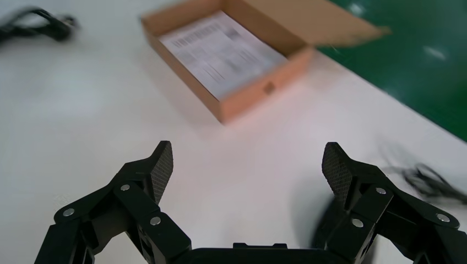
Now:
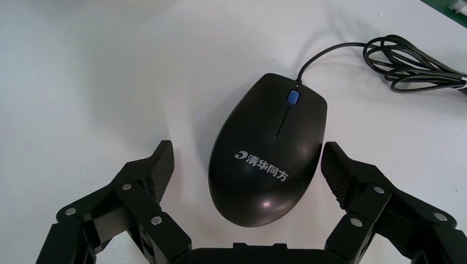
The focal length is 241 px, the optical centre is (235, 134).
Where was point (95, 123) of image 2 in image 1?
[239, 219]
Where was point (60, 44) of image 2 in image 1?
[217, 165]
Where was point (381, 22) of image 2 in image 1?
[426, 156]
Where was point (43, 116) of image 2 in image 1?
[211, 211]
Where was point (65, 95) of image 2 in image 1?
[222, 199]
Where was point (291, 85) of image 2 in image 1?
hidden
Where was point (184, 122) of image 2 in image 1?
[290, 224]
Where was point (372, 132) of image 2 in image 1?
hidden
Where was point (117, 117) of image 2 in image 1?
[251, 216]
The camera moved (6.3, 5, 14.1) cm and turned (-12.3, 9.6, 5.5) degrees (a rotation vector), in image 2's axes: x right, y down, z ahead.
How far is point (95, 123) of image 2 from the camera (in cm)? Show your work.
In image 1: (239, 219)
Lens distortion: small
With the camera's turn undone = (239, 219) rotated by (12.3, -9.6, -5.5) degrees = (204, 166)
Disparity in x = 204 - 95 = 109 px
Pixels from centre = 204 - 235 = -31 px
Depth = (focal length * move right - pixels from centre * move ahead) / disparity = (241 * 6.3 - (-31) * 14.1) / 109 = (1518.3 - (-437.1)) / 109 = 1955.4 / 109 = 17.9 cm
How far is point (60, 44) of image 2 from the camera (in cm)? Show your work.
In image 1: (217, 165)
Lens distortion: small
With the camera's turn undone = (217, 165) rotated by (12.3, -9.6, -5.5) degrees = (176, 117)
Disparity in x = 176 - 60 = 116 px
Pixels from centre = 176 - 235 = -59 px
Depth = (focal length * move right - pixels from centre * move ahead) / disparity = (241 * 6.3 - (-59) * 14.1) / 116 = (1518.3 - (-831.9)) / 116 = 2350.2 / 116 = 20.3 cm
